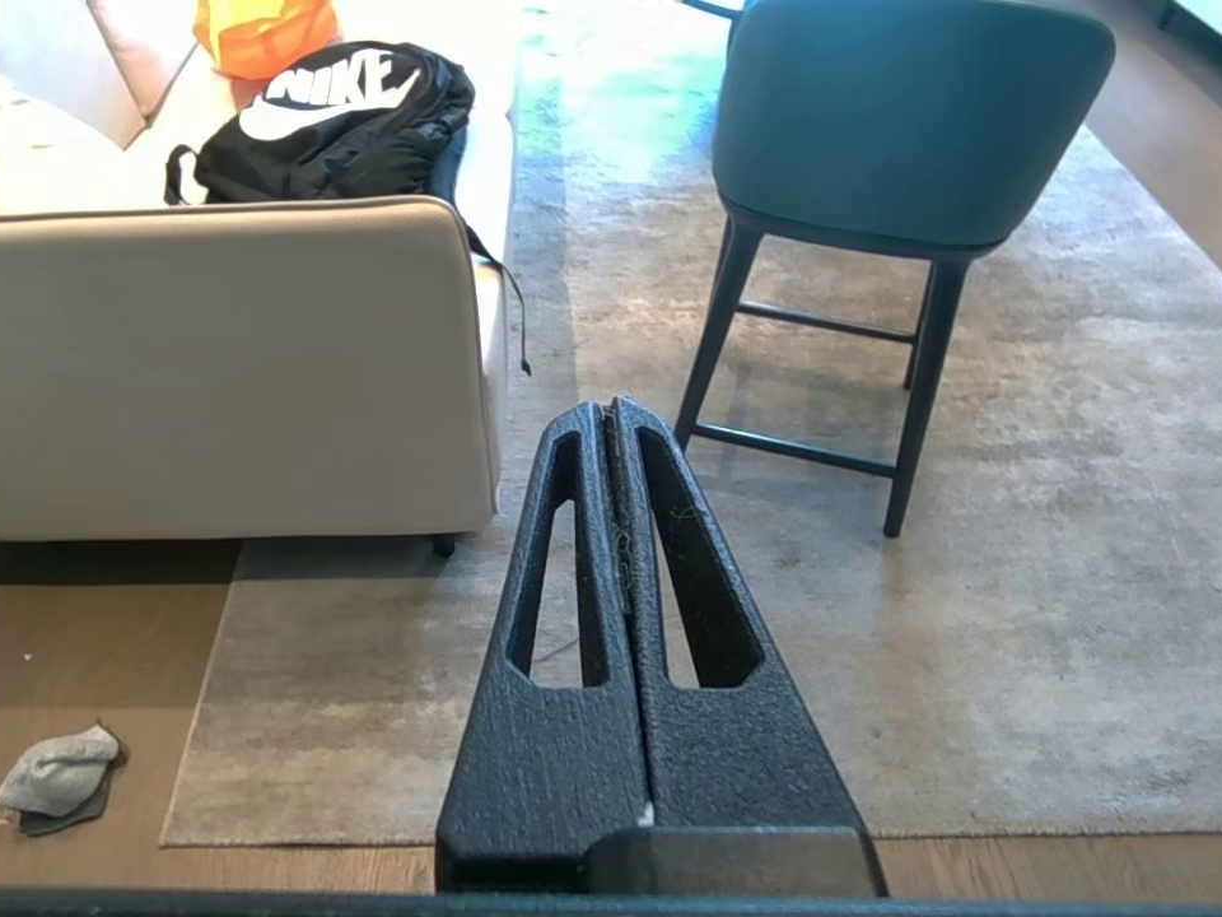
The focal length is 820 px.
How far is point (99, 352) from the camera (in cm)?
91.5
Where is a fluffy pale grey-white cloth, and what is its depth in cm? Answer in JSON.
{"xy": [57, 774], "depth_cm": 103.5}
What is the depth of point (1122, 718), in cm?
111.8
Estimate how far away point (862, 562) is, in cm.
129.0
